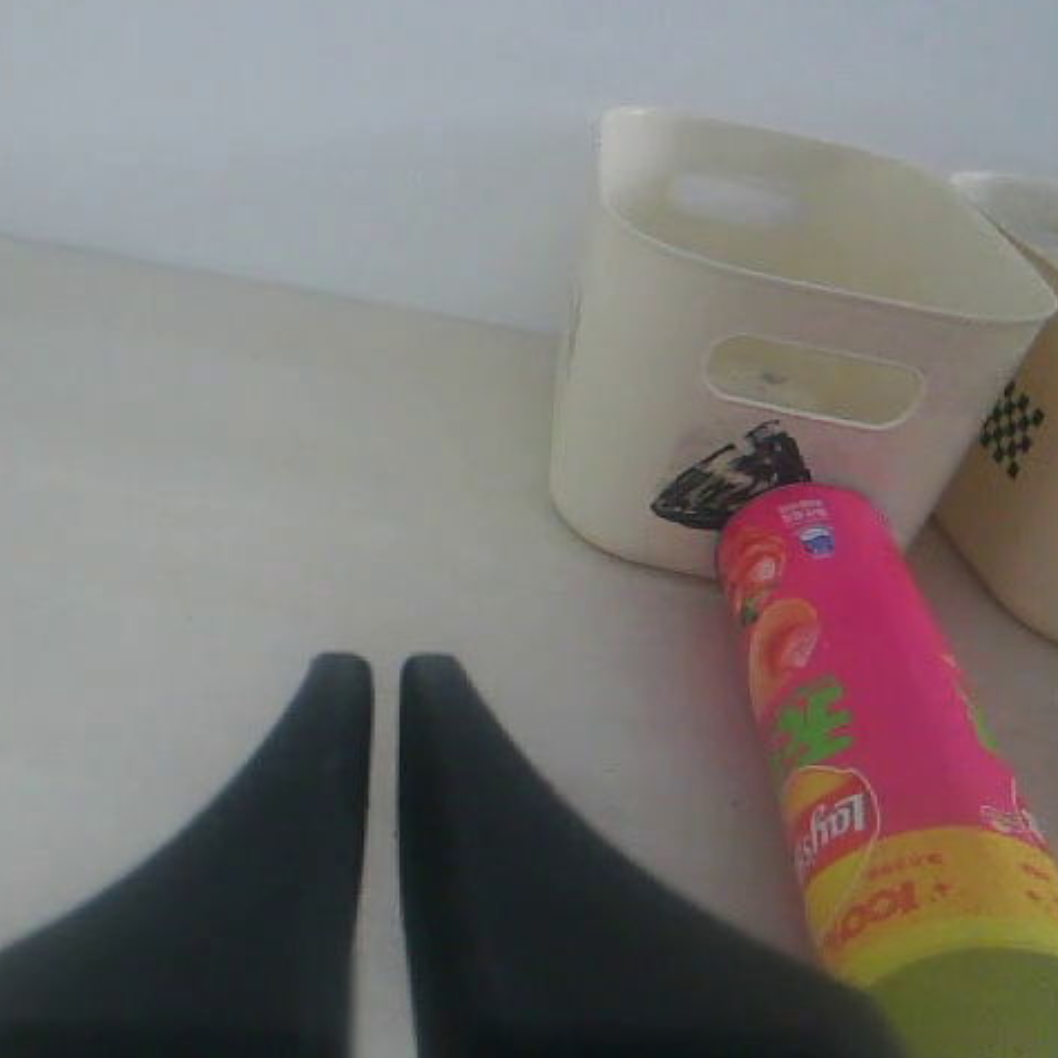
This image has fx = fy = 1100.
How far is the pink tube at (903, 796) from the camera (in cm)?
30.8
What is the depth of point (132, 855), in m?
0.315
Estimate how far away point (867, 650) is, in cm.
34.9
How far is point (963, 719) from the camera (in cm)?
32.4
